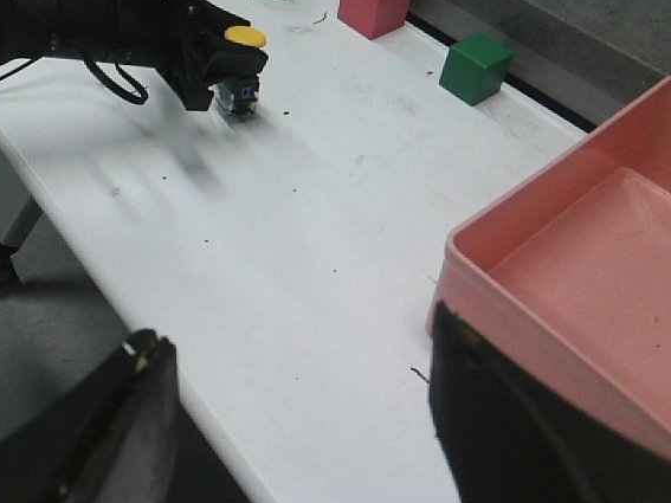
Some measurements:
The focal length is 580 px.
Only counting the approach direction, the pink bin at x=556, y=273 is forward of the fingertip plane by 33.4 centimetres.
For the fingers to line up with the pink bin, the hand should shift 21.4 centimetres right.
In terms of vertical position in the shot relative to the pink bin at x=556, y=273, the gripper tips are further down.
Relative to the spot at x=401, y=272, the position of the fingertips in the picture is lower.
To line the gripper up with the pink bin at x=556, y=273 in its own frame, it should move 21.4 centimetres right and 14.8 centimetres down.
